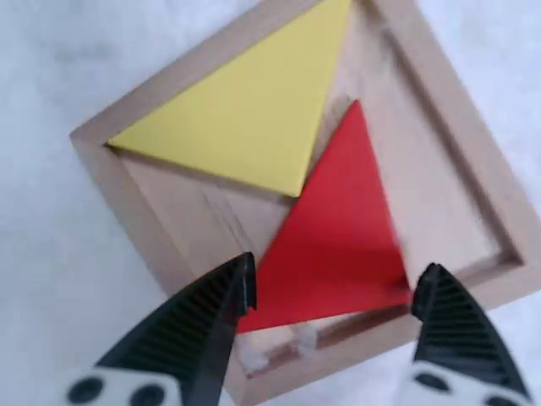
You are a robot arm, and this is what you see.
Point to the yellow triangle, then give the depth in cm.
(245, 127), 15 centimeters
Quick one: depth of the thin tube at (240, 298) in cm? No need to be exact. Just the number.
no thin tube in this image
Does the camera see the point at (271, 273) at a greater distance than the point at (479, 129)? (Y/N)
Y
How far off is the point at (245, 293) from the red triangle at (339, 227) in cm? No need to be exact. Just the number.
5
